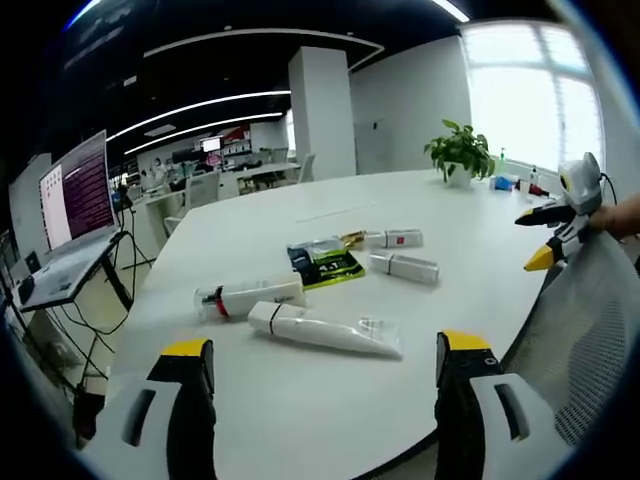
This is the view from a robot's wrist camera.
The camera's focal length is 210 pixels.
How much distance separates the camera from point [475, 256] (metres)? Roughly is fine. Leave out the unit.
0.4
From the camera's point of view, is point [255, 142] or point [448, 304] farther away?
point [255, 142]
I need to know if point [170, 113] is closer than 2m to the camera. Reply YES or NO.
NO
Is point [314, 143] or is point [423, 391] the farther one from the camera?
point [314, 143]
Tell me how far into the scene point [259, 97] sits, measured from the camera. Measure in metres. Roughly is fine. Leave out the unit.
4.9
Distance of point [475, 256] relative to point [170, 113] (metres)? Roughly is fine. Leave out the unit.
5.8
